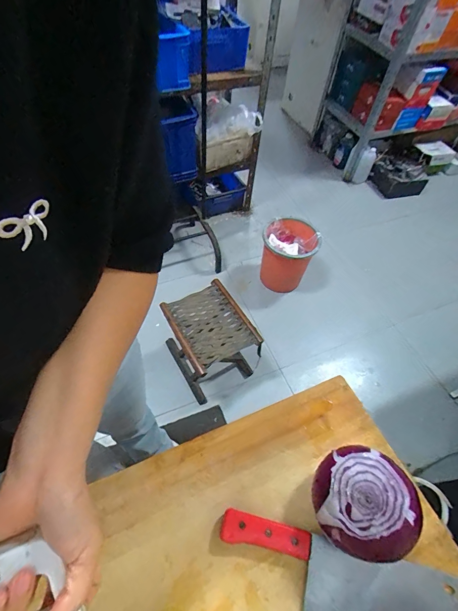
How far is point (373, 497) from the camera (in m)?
0.321
